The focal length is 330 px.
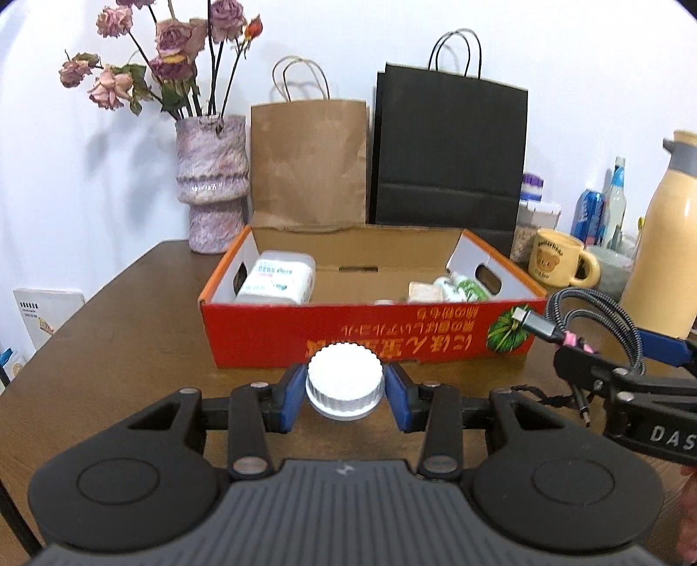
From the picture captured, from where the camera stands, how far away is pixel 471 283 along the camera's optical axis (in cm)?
41.1

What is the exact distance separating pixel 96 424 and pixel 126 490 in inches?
9.81

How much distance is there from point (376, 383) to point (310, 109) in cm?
51.1

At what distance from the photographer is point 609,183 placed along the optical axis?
598 mm

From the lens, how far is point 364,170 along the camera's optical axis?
543 mm

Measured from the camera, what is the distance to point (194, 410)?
0.083 m

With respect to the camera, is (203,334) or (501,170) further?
(501,170)

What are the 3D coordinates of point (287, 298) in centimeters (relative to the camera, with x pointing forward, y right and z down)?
(29.4, -5.4, 0.7)

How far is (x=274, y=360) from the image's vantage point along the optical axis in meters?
0.289

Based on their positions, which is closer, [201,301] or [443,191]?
[201,301]

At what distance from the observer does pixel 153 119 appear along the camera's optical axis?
1.760ft

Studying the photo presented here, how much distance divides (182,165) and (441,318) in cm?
47.4

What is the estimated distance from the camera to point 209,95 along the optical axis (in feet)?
1.704

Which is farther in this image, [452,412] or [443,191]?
[443,191]

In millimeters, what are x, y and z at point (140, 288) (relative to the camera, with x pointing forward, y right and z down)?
(426, -314, -3)

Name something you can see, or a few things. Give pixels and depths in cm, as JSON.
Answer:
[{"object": "red cardboard box", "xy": [370, 335], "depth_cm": 28.3}, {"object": "brown paper bag", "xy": [309, 161], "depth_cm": 53.2}, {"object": "white ribbed bottle cap", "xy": [345, 383], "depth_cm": 14.6}, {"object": "white packet", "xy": [279, 279], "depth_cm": 31.4}, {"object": "brown bench", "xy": [131, 331], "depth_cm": 32.8}, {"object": "black paper bag", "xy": [451, 153], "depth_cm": 48.2}]

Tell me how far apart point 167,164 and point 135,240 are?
20.8 centimetres

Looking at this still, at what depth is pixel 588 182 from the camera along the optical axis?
603mm
